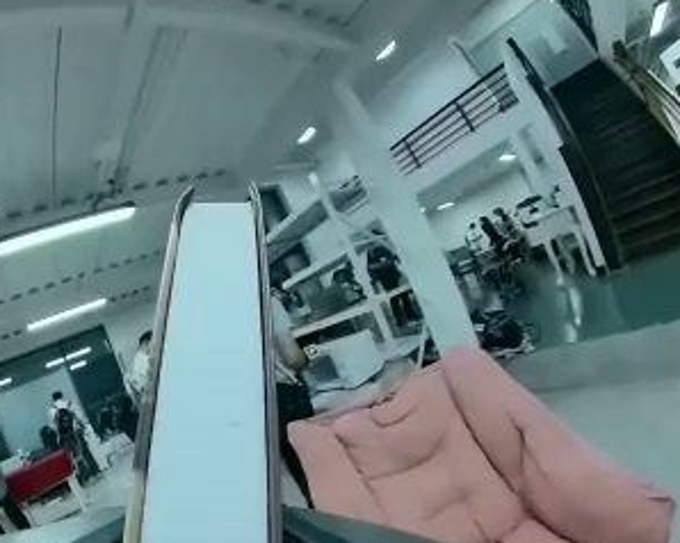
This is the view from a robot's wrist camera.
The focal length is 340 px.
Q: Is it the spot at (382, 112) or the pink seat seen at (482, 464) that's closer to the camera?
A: pink seat seen at (482, 464)
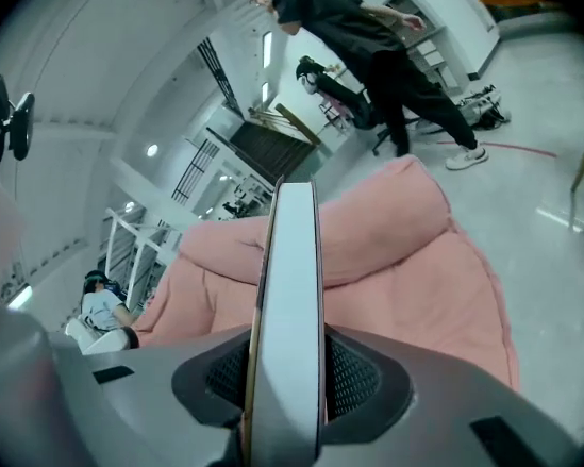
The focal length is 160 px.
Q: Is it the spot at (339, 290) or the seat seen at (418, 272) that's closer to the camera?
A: seat seen at (418, 272)
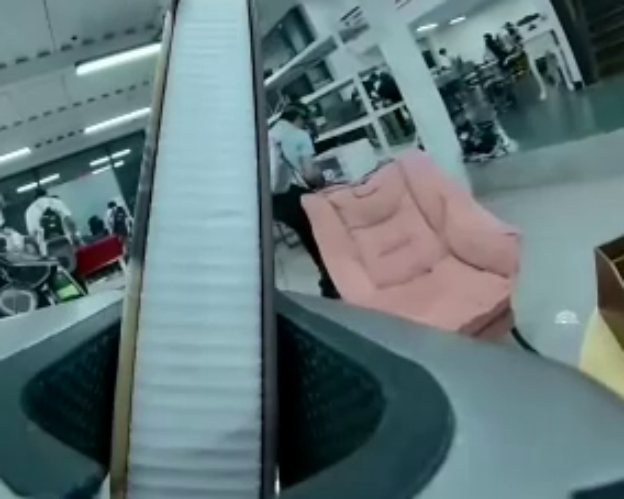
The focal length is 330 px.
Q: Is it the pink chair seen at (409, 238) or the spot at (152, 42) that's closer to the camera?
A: pink chair seen at (409, 238)
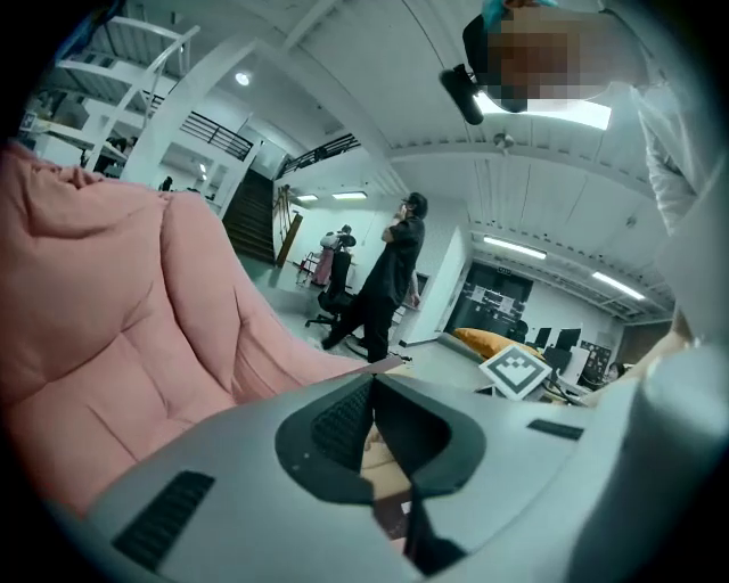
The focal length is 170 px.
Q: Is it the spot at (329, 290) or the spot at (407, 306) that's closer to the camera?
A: spot at (329, 290)
